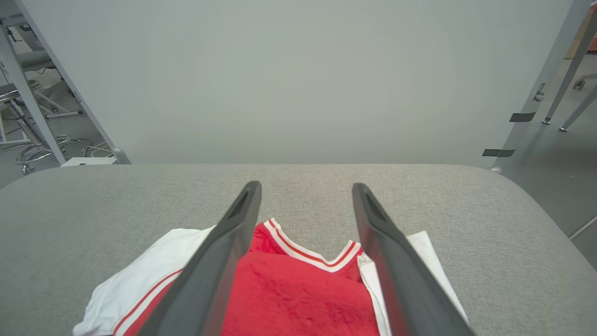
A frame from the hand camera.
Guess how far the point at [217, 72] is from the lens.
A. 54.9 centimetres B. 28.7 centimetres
A.
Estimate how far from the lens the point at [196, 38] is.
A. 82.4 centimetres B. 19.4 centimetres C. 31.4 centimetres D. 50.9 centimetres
D.
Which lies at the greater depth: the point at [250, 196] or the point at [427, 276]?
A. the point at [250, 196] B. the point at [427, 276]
A.
